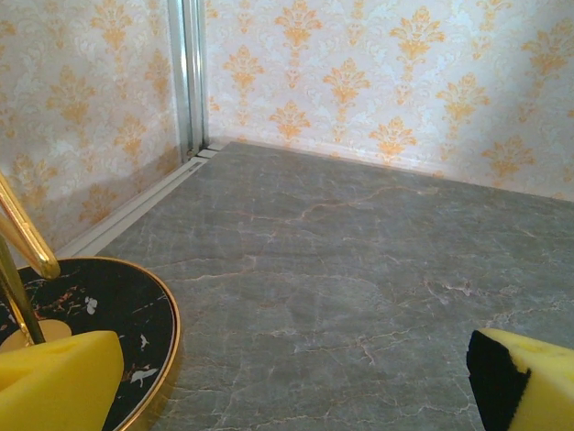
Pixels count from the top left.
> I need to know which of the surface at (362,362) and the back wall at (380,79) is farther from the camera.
The back wall at (380,79), it's more distant.
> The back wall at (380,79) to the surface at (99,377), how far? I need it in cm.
44.9 cm
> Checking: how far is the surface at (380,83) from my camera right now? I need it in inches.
About 17.8 in.
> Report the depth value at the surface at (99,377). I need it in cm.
About 8.7 cm.
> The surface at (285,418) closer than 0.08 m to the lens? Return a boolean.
false
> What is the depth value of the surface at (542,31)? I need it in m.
The camera is 0.381 m from the surface at (542,31).
